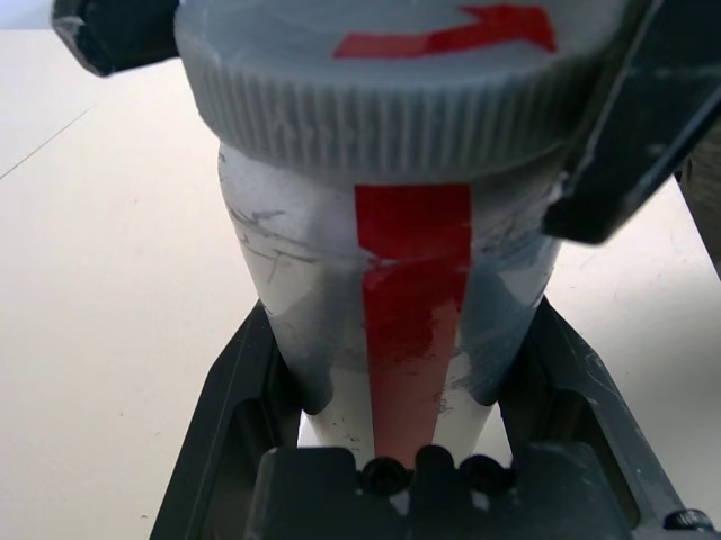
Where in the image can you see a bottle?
(394, 305)
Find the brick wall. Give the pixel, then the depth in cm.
Not in frame
